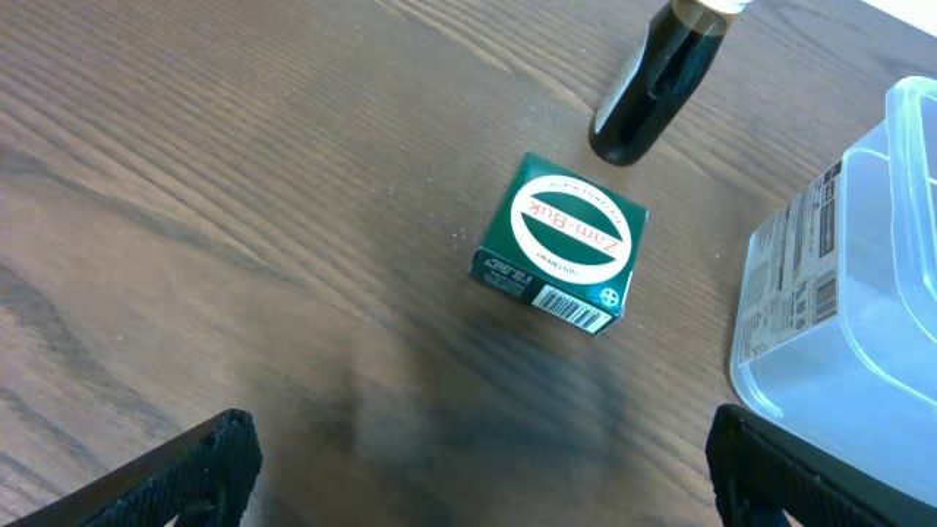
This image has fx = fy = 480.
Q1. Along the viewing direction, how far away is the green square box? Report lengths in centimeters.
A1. 19.8

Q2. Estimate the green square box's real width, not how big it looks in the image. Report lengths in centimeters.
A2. 6.3

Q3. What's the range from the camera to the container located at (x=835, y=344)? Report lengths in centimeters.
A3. 15.7

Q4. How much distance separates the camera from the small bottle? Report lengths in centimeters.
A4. 21.8

